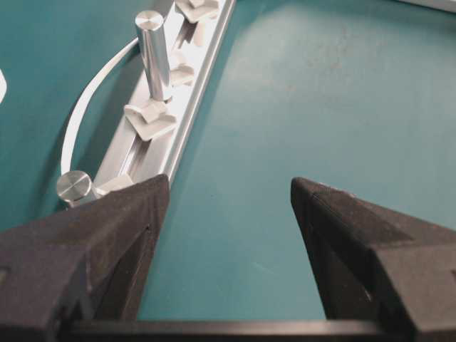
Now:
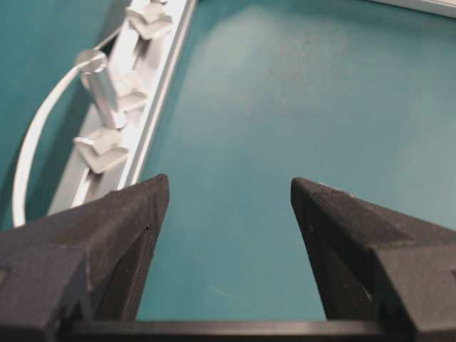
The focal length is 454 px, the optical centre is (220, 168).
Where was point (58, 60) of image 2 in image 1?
[103, 47]
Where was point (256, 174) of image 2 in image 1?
[296, 156]
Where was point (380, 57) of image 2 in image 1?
[415, 52]
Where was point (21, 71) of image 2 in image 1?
[67, 56]
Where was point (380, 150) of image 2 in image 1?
[420, 137]
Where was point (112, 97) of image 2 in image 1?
[164, 63]
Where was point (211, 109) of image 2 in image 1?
[251, 95]
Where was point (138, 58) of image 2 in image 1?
[183, 40]
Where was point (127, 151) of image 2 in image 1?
[174, 120]
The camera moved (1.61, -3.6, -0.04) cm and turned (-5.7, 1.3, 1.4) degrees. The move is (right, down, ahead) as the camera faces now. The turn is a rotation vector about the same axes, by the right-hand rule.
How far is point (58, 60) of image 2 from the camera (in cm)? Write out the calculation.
Match in image 1: (103, 47)
Lens distortion: small
Without the rotation = (103, 47) rotated by (5.7, -1.3, -1.4) degrees = (84, -1)
Shift in y = -1 - 60 = -61 px
Pixels from centre = -1 - 168 = -169 px
Depth = (focal length · move down - pixels from centre · move ahead) / shift = (454 · (-3.6) - (-169) · (-0.04)) / (-61) = (-1634.4 - 6.76) / (-61) = -1641.16 / (-61) = 26.9 cm
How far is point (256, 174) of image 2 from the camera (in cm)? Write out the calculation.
Match in image 1: (296, 156)
Lens distortion: small
Without the rotation = (296, 156) rotated by (5.7, -1.3, -1.4) degrees = (285, 109)
Shift in y = 109 - 174 = -65 px
Pixels from centre = 109 - 168 = -59 px
Depth = (focal length · move down - pixels from centre · move ahead) / shift = (454 · (-3.6) - (-59) · (-0.04)) / (-65) = (-1634.4 - 2.36) / (-65) = -1636.76 / (-65) = 25.2 cm
